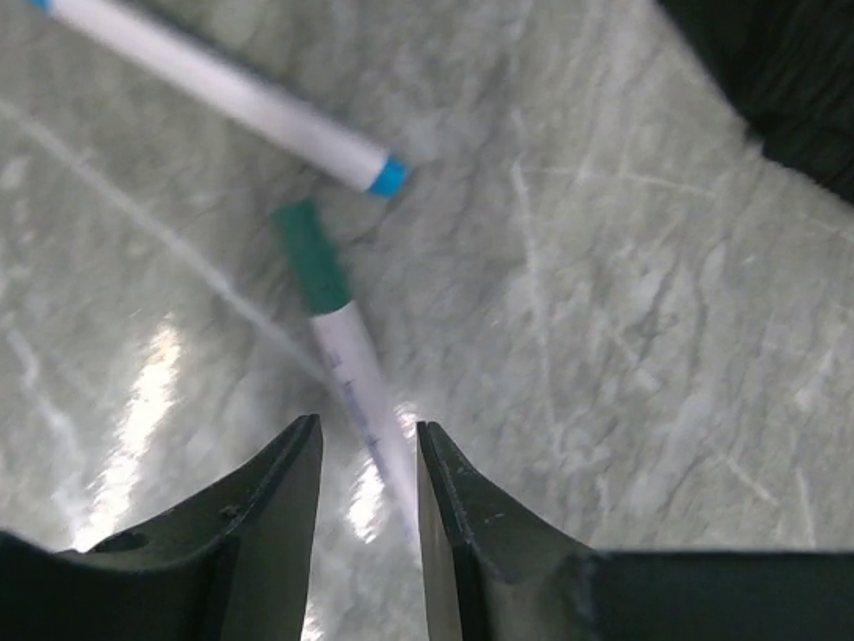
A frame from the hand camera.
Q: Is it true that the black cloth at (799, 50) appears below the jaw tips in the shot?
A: No
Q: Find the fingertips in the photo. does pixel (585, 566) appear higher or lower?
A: Lower
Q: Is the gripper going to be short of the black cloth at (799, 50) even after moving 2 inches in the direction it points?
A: Yes
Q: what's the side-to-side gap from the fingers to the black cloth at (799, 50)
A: 11.2 centimetres right
